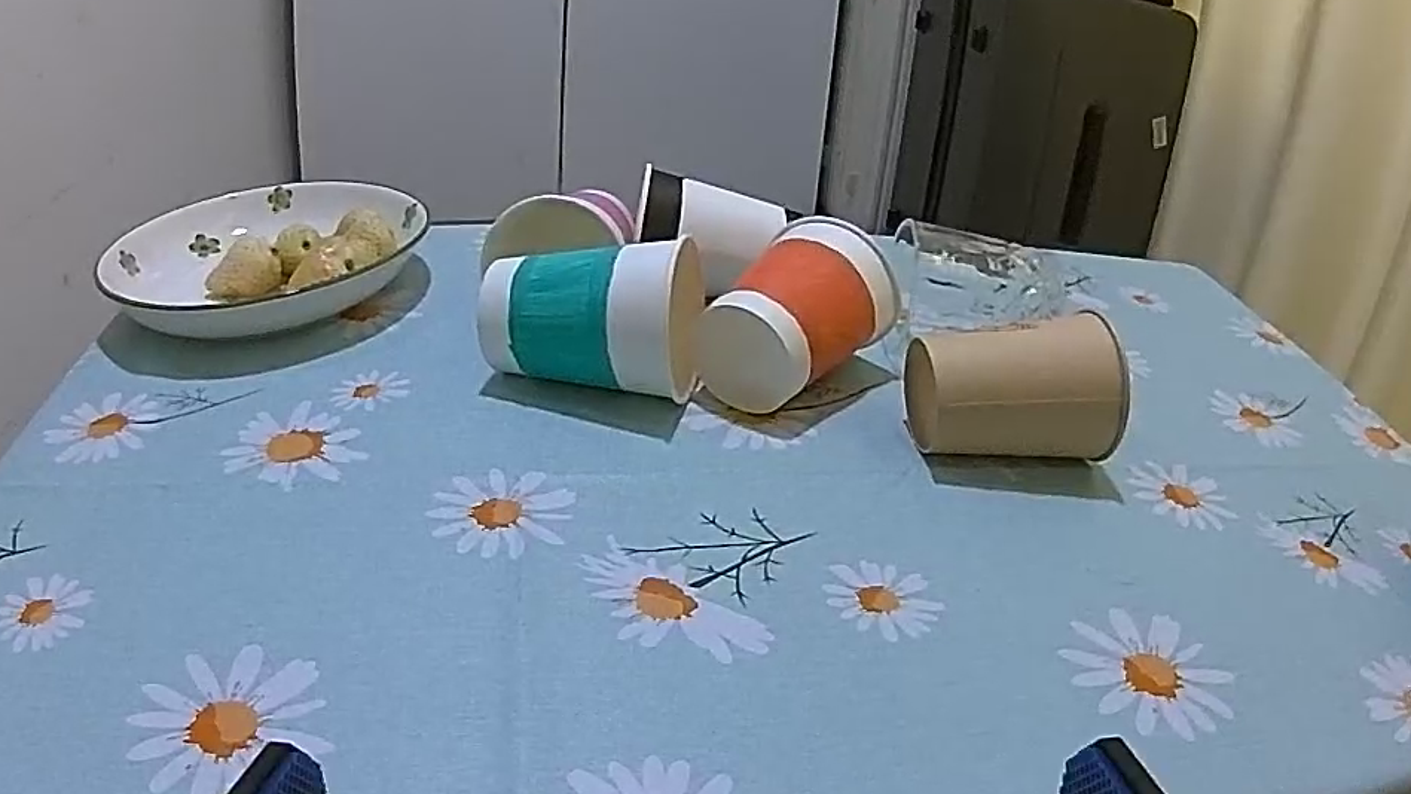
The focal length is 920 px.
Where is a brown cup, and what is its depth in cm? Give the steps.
Location: (1045, 384)
Edges: (1016, 326), (1016, 455)
Apparent size = 455 - 326 = 129 px
Real size ~ 5.5 cm
Distance from the camera = focal length * real size / apparent size = 920 * 5.5 / 129 = 39.2 cm
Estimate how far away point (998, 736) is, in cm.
26.7
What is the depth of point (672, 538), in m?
0.336
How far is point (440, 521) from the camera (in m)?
0.332
